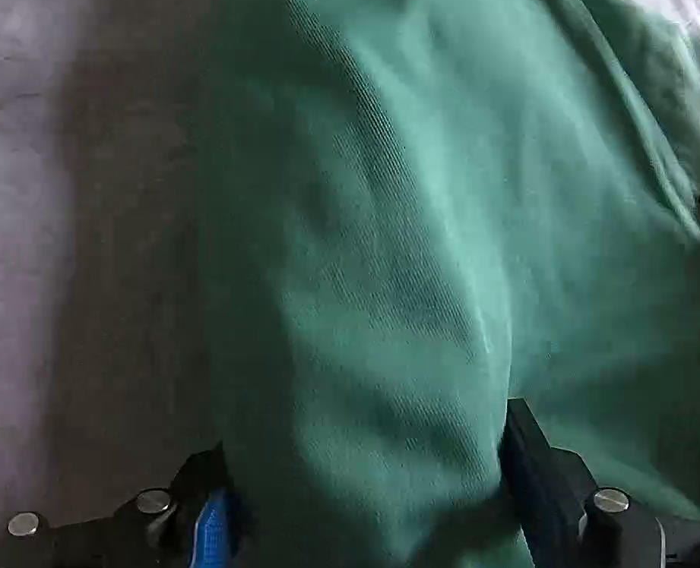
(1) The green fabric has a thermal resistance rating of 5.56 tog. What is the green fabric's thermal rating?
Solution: The green fabric's thermal resistance rating is 5.56 tog.
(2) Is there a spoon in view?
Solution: No, there is no spoon in view.
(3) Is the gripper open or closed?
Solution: The gripper is open, with its fingers spread apart on either side of some fabric.
(4) Say whether the spot at [363, 434] is located less than 20 cm from the camera that shot this.
Solution: yes
(5) I'd like the distance from the camera to the garment at [419, 226].
Solution: 9.6 cm
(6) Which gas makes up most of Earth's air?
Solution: Nitrogen
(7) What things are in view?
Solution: There is a green cloth item, a greyish surface beside it, and two black gripper fingers with some blue on them.
